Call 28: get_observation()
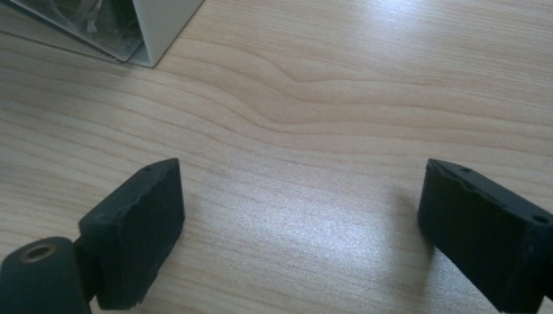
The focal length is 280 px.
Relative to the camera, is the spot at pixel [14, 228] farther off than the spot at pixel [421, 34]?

no

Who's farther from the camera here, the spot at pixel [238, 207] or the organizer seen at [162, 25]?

the organizer seen at [162, 25]

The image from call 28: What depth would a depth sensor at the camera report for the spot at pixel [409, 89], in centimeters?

13.0 centimeters

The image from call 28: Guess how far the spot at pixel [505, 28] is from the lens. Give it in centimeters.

14.8 centimeters

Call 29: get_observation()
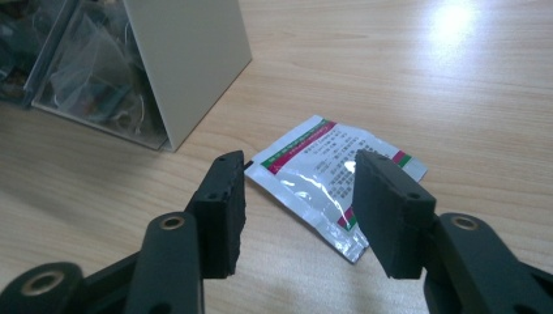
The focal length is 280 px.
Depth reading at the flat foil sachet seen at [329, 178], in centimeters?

15.8 centimeters

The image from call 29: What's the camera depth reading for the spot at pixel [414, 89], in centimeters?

20.4 centimeters

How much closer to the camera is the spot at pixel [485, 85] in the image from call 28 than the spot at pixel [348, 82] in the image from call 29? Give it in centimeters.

9.1 centimeters

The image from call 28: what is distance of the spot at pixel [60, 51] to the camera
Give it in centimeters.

14.1 centimeters

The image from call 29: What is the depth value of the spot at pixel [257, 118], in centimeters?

21.4 centimeters

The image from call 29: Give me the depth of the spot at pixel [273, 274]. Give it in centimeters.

13.7 centimeters

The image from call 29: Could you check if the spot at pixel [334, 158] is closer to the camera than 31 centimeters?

yes

